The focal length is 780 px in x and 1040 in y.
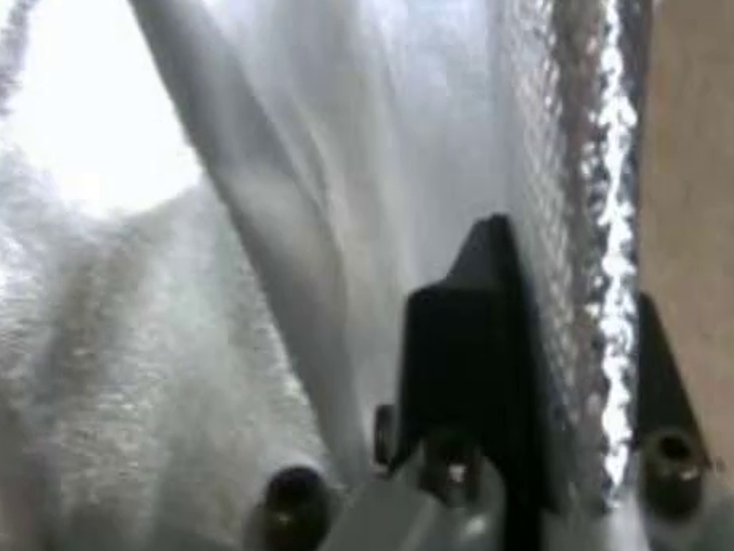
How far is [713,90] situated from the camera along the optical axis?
400 millimetres

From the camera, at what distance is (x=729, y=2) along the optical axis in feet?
1.390

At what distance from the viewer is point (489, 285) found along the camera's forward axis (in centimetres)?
11.5

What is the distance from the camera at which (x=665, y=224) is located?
36.4 cm
